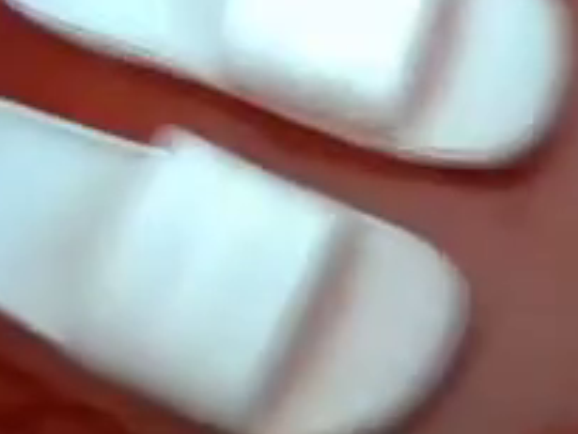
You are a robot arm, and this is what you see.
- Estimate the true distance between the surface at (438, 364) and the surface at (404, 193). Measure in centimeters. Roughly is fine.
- Approximately 8 centimeters.
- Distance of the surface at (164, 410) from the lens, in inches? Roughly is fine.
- Approximately 14 inches.
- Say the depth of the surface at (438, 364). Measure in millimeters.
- Approximately 341 millimeters.
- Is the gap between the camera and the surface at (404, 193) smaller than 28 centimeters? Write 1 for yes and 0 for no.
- 0
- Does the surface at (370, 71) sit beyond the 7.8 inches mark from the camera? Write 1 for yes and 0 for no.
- 1
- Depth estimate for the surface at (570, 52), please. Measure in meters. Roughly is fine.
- Approximately 0.39 meters.
